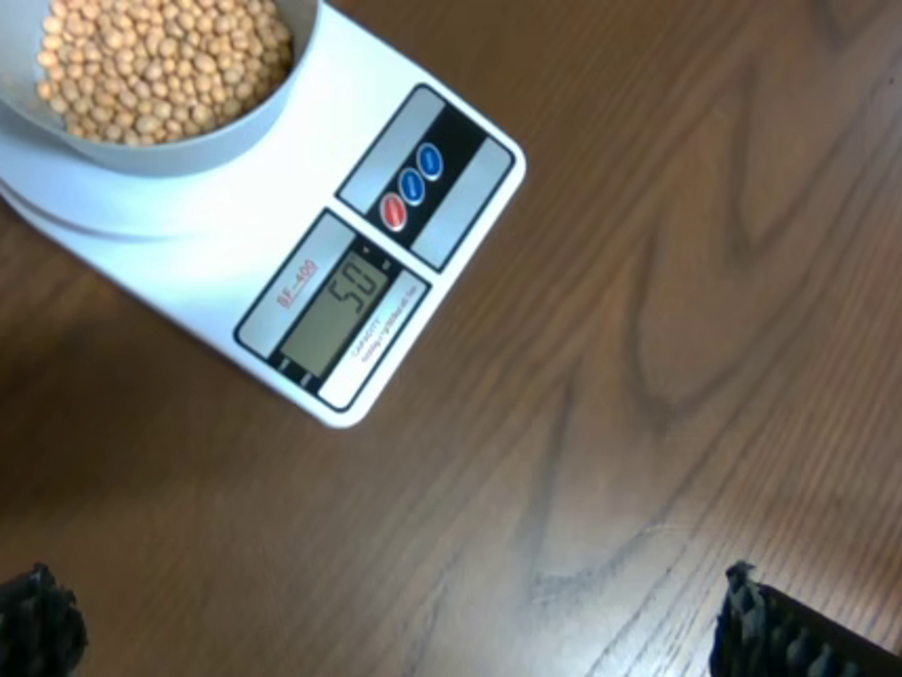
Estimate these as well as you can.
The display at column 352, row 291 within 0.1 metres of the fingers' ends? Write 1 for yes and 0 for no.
0
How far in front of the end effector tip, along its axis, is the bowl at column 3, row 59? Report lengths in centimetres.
18.2 centimetres ahead.
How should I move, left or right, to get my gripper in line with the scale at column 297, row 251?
Left, that's it.
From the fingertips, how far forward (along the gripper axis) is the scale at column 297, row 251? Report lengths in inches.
7.9 inches.
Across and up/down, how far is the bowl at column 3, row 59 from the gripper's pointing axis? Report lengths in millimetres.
The gripper should go 135 millimetres to the left and 69 millimetres up.
